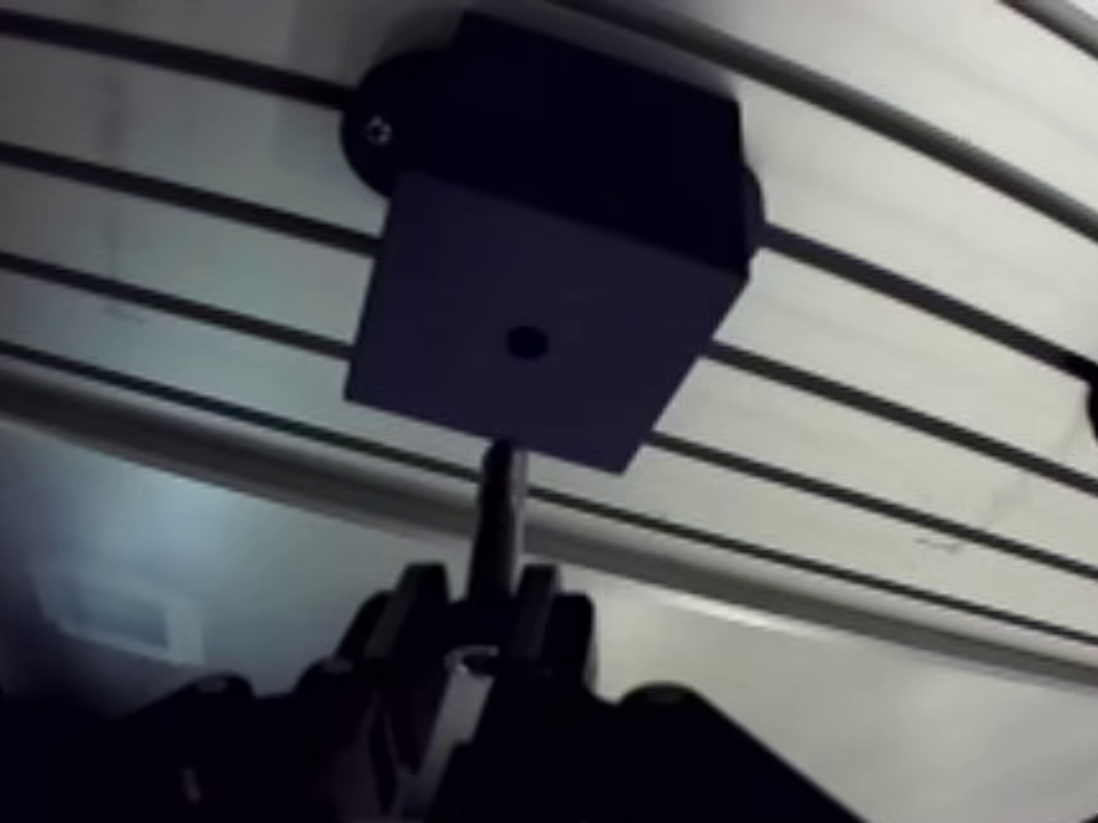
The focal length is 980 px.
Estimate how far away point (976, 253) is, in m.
0.272
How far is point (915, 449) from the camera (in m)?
0.350
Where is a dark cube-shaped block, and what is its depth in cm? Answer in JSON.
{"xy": [569, 240], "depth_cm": 19.0}
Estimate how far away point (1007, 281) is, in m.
0.280
